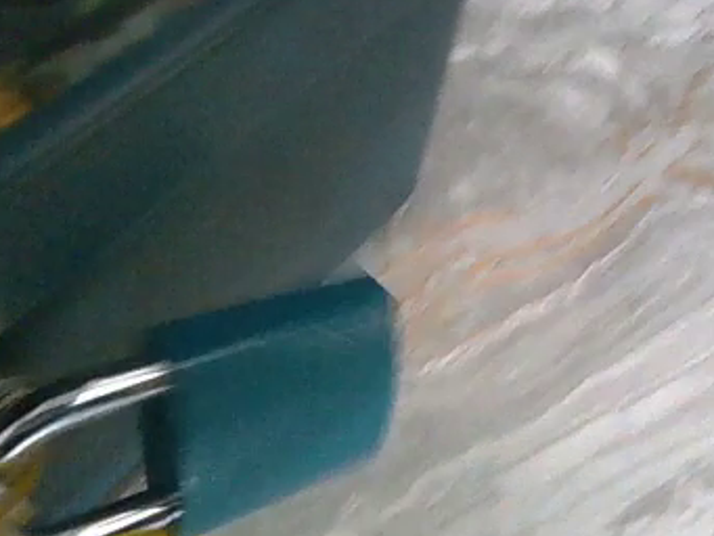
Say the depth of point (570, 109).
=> 16 centimeters
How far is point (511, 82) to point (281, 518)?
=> 9 centimeters
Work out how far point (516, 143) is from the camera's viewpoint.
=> 15 centimeters
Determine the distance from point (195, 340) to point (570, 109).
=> 11 centimeters
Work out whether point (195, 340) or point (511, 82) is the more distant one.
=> Point (511, 82)
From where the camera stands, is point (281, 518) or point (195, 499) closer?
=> Point (195, 499)
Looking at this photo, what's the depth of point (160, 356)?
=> 7 centimeters
